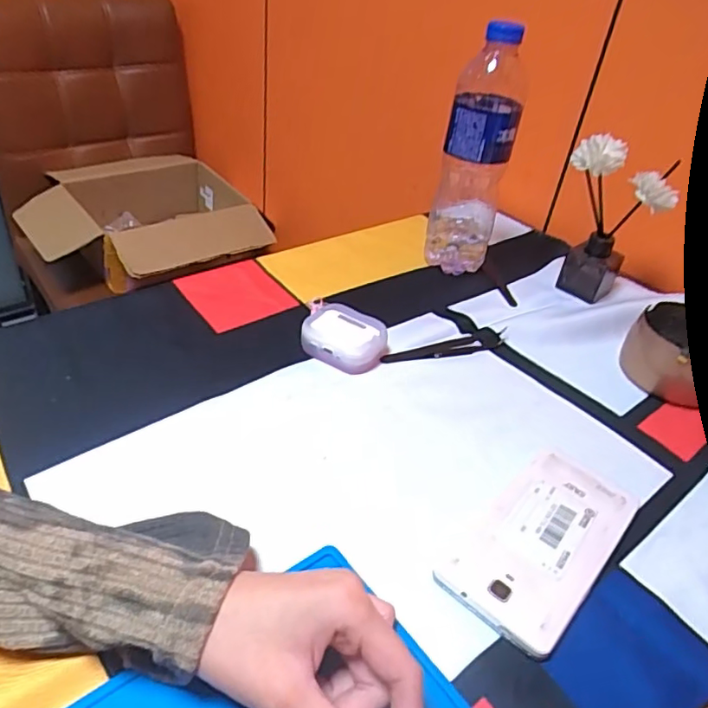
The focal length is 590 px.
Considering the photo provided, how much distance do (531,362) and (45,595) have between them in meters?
0.393

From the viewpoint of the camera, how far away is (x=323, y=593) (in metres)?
0.251

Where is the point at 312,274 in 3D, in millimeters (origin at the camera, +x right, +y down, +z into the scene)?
(-44, -84, 623)

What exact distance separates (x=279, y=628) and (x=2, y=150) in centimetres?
124.1

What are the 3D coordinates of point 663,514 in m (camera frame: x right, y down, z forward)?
(0.204, 0.106, 0.386)

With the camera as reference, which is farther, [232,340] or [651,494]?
[232,340]

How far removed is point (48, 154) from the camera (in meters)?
1.156

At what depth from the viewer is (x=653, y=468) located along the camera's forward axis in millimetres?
418

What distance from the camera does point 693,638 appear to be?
320mm

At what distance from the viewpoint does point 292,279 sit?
61.8cm

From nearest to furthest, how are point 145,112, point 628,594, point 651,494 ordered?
point 628,594 → point 651,494 → point 145,112

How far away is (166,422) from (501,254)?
0.437m

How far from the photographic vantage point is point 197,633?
244 mm

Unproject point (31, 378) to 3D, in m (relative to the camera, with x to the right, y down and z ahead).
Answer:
(-0.234, 0.018, 0.425)

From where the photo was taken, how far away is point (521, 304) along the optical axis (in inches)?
22.69

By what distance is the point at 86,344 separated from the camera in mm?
467

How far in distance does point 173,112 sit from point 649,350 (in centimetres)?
110.4

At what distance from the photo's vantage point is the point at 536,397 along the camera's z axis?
46.5 centimetres

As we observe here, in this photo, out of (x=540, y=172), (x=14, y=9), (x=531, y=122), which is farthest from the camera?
(x=14, y=9)

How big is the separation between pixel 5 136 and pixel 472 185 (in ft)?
3.384

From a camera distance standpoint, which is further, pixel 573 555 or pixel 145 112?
pixel 145 112

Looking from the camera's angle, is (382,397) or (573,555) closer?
(573,555)

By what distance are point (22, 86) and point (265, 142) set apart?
1645 mm
